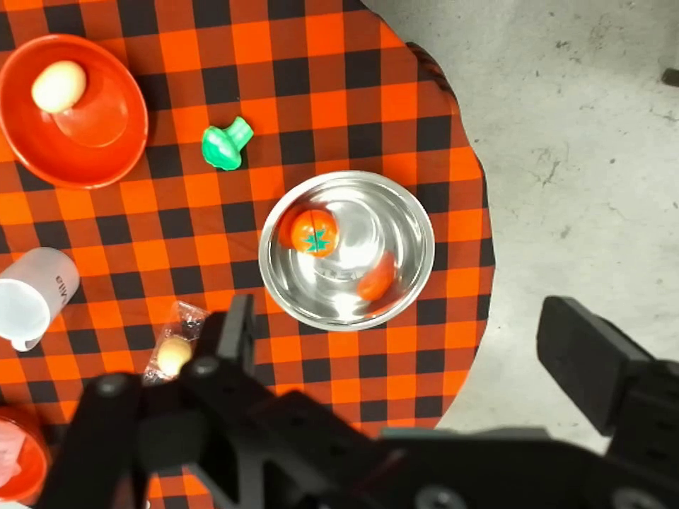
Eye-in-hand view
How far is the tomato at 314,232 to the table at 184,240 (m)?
0.173
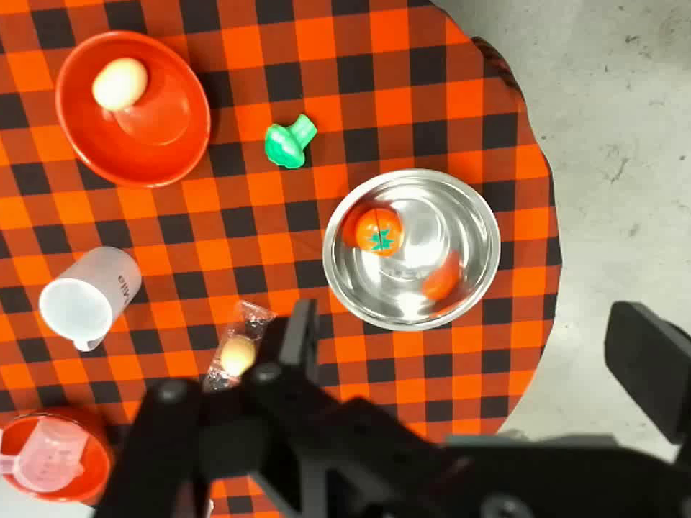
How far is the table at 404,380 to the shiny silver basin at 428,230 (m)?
0.236
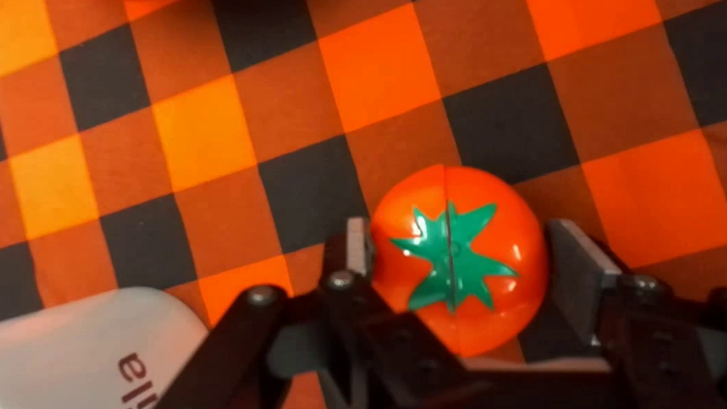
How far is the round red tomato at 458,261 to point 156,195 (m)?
0.144
